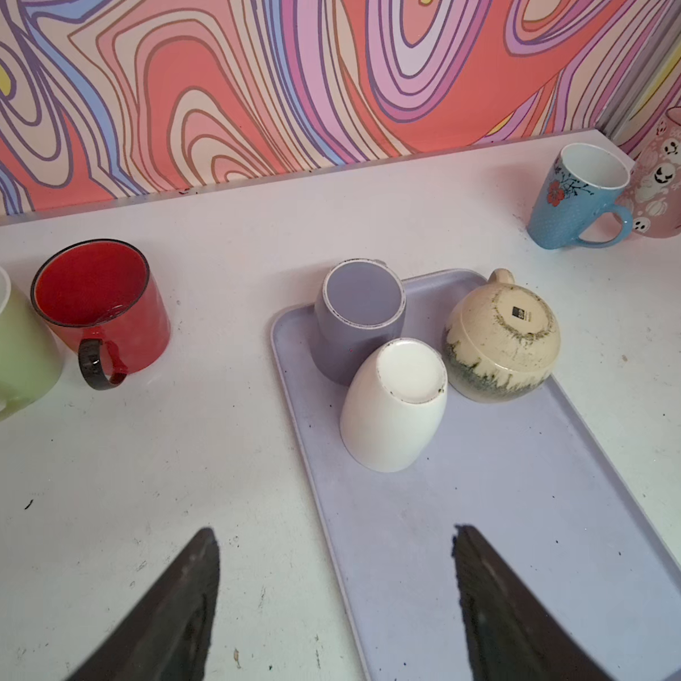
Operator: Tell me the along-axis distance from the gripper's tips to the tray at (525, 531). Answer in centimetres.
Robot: 15.7 centimetres.
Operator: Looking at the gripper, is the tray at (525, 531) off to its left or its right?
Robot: Right.
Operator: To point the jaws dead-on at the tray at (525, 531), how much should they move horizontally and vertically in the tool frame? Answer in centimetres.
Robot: Right: 16.3 centimetres; down: 19.8 centimetres.
